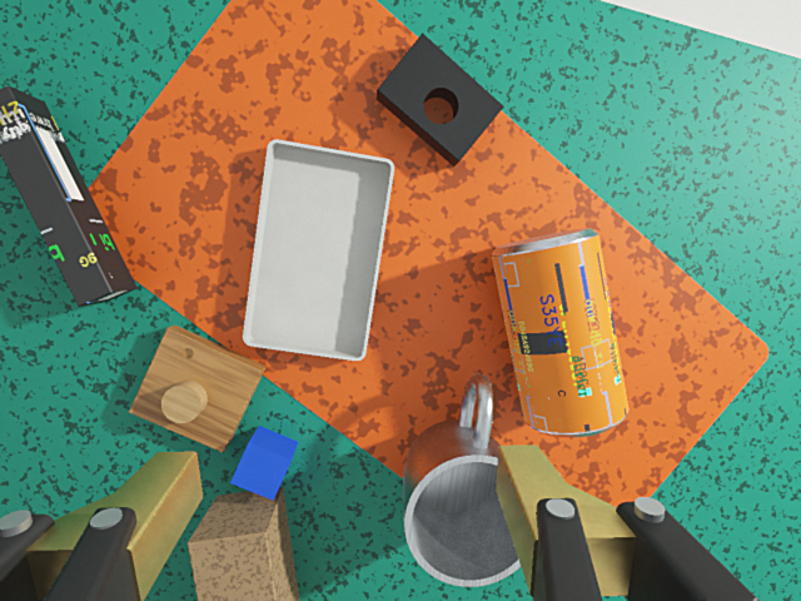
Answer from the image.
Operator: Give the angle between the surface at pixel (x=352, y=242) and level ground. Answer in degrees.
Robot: 0°
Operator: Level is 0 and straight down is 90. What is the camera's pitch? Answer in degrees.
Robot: 83°
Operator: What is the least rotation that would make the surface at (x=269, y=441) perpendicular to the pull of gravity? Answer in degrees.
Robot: 90°
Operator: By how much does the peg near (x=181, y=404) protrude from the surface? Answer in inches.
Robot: 0.5 inches
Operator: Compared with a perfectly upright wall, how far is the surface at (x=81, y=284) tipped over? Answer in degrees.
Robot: 90°
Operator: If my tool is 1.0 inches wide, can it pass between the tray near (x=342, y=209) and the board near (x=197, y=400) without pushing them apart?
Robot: no
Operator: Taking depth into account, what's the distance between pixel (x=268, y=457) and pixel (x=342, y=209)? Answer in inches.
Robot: 6.7 inches
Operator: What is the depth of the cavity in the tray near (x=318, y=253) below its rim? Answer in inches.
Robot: 0.5 inches
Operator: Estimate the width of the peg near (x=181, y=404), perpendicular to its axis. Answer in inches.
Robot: 1.0 inches
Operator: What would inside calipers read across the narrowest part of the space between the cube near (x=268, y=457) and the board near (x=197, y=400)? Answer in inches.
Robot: 0.5 inches
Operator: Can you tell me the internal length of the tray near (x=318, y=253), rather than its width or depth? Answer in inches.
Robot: 5.2 inches
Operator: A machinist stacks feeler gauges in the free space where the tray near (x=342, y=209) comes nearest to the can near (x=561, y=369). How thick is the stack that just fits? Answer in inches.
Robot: 2.8 inches
